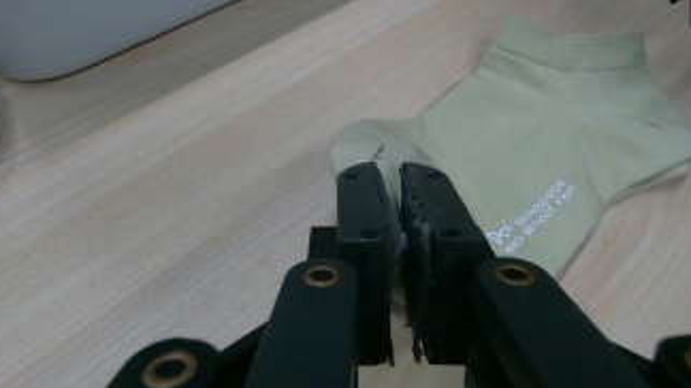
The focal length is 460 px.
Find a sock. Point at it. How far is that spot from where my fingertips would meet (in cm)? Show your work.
Where the fingertips would meet: pixel (391, 199), depth ≈ 11.4 cm
Sock: pixel (557, 133), depth ≈ 20.1 cm
Ahead = object depth - fingertip depth = 20.1 - 11.4 = 8.7 cm
Right of the fingertips ≈ 8.0 cm
Down from the fingertips ≈ -2.3 cm
Total distance = √(ahead² + right² + down²) = √(8.7² + 8.0² + (-2.3)²) = 12.0 cm
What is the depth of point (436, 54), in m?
0.219
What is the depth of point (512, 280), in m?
0.074
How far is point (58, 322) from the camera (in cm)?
14.2
